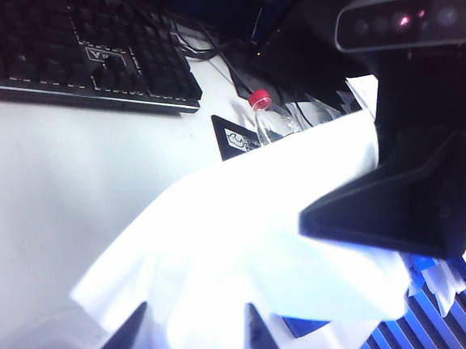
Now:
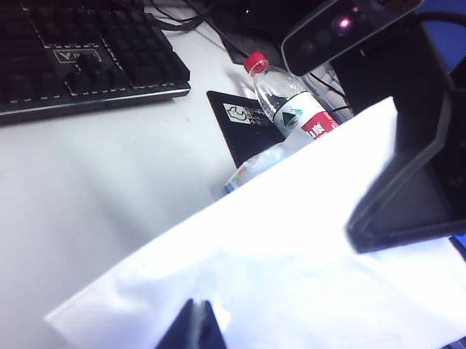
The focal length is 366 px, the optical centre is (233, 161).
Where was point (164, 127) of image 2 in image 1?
[169, 137]
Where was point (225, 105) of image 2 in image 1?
[226, 130]
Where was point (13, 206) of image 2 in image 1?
[23, 174]
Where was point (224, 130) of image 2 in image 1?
[222, 152]
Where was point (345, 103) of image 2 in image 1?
hidden
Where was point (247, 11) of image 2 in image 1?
[258, 54]
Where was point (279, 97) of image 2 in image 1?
[276, 133]
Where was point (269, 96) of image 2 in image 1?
[267, 130]
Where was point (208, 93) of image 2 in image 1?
[212, 117]
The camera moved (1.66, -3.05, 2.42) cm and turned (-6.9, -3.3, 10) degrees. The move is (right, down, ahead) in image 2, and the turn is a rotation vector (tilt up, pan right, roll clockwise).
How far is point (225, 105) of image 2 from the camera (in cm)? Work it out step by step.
In image 1: (226, 130)
Lens distortion: small
Corrected for the turn = (226, 130) rotated by (6.9, 3.3, -10) degrees = (238, 85)
Disparity in y = 85 − 105 = -20 px
Pixels from centre = 85 − 161 = -76 px
Depth = (focal length × move down − pixels from centre × move ahead) ÷ disparity = (366 × (-3.05) − (-76) × 2.42) ÷ (-20) = (-1116.3 − (-183.92)) ÷ (-20) = -932.38 ÷ (-20) = 46.6 cm
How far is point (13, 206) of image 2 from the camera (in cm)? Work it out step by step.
In image 1: (23, 174)
Lens distortion: small
Corrected for the turn = (23, 174) rotated by (6.9, 3.3, -10) degrees = (52, 164)
Disparity in y = 164 − 206 = -42 px
Pixels from centre = 164 − 161 = 3 px
Depth = (focal length × move down − pixels from centre × move ahead) ÷ disparity = (366 × (-3.05) − 3 × 2.42) ÷ (-42) = (-1116.3 − 7.26) ÷ (-42) = -1123.56 ÷ (-42) = 26.8 cm
